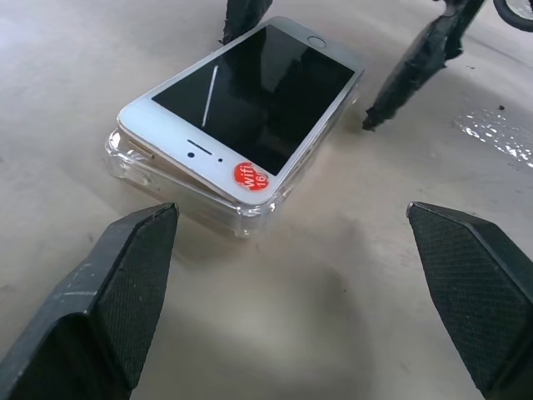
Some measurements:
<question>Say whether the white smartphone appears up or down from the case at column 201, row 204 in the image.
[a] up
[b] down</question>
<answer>a</answer>
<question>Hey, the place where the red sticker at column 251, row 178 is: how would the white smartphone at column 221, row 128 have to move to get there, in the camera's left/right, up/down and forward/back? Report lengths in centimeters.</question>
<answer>right: 1.1 centimeters / down: 1.9 centimeters / back: 1.1 centimeters</answer>
